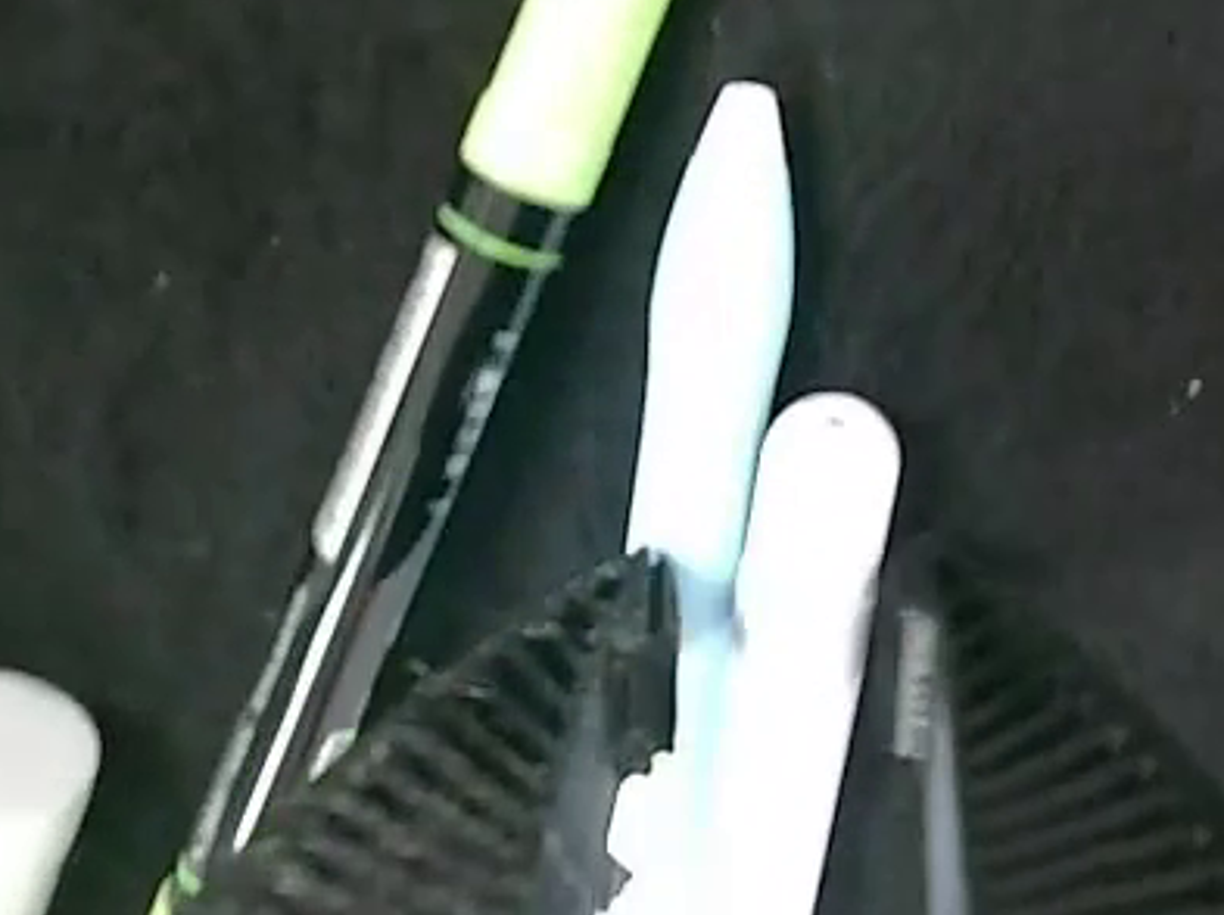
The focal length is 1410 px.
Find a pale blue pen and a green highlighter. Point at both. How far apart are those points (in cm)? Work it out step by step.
Pale blue pen: pixel (721, 303), depth ~ 11.4 cm
Green highlighter: pixel (549, 116), depth ~ 10.5 cm
Gap across the image ~ 1.8 cm
Depth gap = 11.4 - 10.5 = 0.9 cm
Total distance = sqrt(gap across the image**2 + depth gap**2) = sqrt(1.8**2 + 0.9**2) = 2.0 cm
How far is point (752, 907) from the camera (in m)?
0.134
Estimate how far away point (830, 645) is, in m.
0.125
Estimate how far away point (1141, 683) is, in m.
0.138
